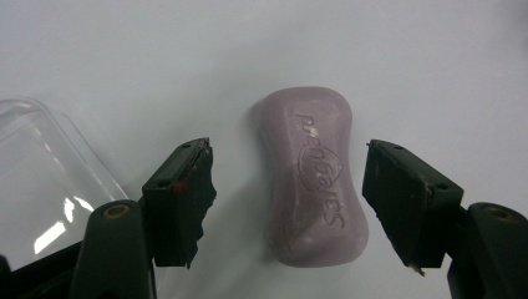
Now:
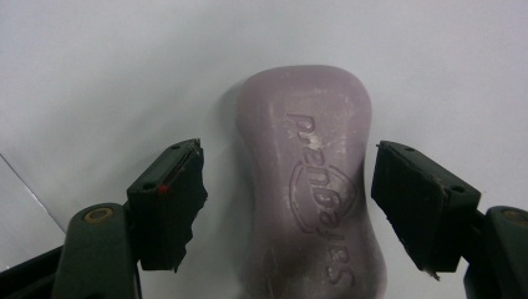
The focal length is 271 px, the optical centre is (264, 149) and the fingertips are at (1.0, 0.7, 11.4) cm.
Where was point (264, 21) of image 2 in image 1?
[277, 58]
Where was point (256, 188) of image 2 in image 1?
[275, 165]
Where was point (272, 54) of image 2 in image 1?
[283, 80]
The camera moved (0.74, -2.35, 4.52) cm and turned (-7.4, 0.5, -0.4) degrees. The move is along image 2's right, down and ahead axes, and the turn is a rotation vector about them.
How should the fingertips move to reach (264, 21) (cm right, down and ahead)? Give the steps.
In image 1: (277, 58)
Lens distortion: small
Without the rotation = (277, 58) rotated by (7.4, -0.5, 0.4) degrees = (276, 17)
Parallax in x = 276 - 264 = 12 px
Pixels from centre = 276 - 264 = 12 px
Depth = (focal length * move right - pixels from centre * move ahead) / parallax = (271 * 0.74 - 12 * 4.52) / 12 = (200.54 - 54.24) / 12 = 146.3 / 12 = 12.2 cm
Right of the camera = (x - centre x) * depth / focal length = (264 - 264) * 12.2 / 271 = 0.0 cm
Down from the camera = (y - centre y) * depth / focal length = (21 - 149) * 12.2 / 271 = -5.8 cm
Offset = (right, down, depth) - fingertips = (0.0, -5.8, 12.2) - (1.0, 0.7, 11.4) = (-1.0, -6.5, 0.8) cm
Between the fingers? no
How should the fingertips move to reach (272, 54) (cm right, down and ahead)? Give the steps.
In image 1: (283, 80)
Lens distortion: small
Without the rotation = (283, 80) rotated by (7.4, -0.5, 0.4) degrees = (282, 41)
Parallax in y = 41 - 54 = -13 px
Pixels from centre = 41 - 149 = -108 px
Depth = (focal length * move down - pixels from centre * move ahead) / parallax = (271 * (-2.35) - (-108) * 4.52) / (-13) = (-636.85 - (-488.16)) / (-13) = -148.69 / (-13) = 11.4 cm
Right of the camera = (x - centre x) * depth / focal length = (272 - 264) * 11.4 / 271 = 0.3 cm
Down from the camera = (y - centre y) * depth / focal length = (54 - 149) * 11.4 / 271 = -4.0 cm
Offset = (right, down, depth) - fingertips = (0.3, -4.0, 11.4) - (1.0, 0.7, 11.4) = (-0.7, -4.7, 0.0) cm
Between the fingers? no
